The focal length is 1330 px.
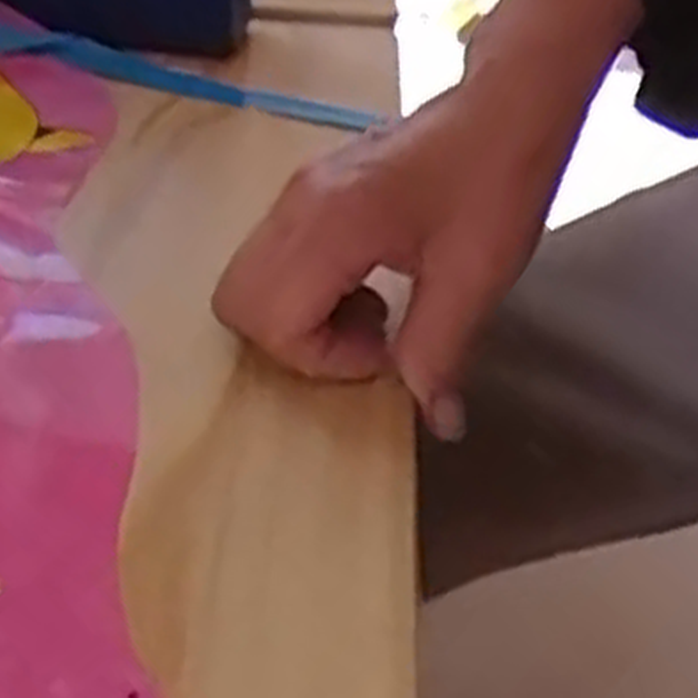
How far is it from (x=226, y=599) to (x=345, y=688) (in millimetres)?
42

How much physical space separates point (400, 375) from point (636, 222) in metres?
0.209

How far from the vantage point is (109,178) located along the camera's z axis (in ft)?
1.841

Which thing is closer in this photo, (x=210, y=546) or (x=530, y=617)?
(x=210, y=546)

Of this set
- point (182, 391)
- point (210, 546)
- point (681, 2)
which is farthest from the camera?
point (681, 2)

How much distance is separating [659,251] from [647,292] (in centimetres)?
2.3

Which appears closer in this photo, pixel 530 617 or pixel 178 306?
pixel 178 306

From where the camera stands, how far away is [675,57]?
0.473m

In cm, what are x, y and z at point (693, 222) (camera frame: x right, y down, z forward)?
(14.8, -5.4, 57.8)

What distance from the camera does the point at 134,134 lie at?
607mm

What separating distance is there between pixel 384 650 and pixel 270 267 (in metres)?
0.144

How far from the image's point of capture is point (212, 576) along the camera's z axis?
339 mm

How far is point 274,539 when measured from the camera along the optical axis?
35.9cm

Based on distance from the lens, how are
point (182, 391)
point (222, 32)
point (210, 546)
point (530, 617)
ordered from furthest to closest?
1. point (530, 617)
2. point (222, 32)
3. point (182, 391)
4. point (210, 546)

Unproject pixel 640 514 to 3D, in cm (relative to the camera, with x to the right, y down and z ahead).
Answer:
(14.6, 8.3, 67.1)

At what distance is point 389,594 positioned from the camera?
34.1 centimetres

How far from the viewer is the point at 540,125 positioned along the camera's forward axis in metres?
0.429

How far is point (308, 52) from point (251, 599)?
18.34 inches

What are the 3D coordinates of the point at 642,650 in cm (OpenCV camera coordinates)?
(20.8, 21.5, 95.4)

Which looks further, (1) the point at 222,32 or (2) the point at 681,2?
(1) the point at 222,32

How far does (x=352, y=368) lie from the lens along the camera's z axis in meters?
0.430

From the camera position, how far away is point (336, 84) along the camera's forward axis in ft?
2.364

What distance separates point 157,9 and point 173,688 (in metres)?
0.481
